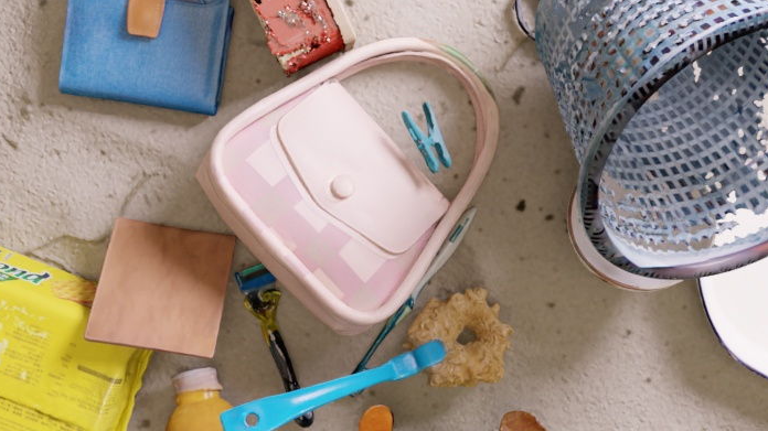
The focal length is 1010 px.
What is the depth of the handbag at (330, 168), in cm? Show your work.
Edges: (265, 267), (469, 63)
Actual size: about 23.2 cm
Size in pixels = sqrt((469 - 265)^2 + (267 - 63)^2) = 288 px
Distance = focal length * actual size / size in pixels = 1010 * 23.2 / 288 = 81.4 cm
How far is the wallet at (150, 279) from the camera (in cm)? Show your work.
Edges: (98, 278), (225, 298)
Actual size: about 10.1 cm
Size in pixels = sqrt((225 - 98)^2 + (298 - 278)^2) = 129 px
Distance = focal length * actual size / size in pixels = 1010 * 10.1 / 129 = 79.1 cm
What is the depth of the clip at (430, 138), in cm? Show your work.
Edges: (423, 102), (450, 167)
Actual size: about 5.5 cm
Size in pixels = sqrt((450 - 423)^2 + (167 - 102)^2) = 70 px
Distance = focal length * actual size / size in pixels = 1010 * 5.5 / 70 = 79.4 cm
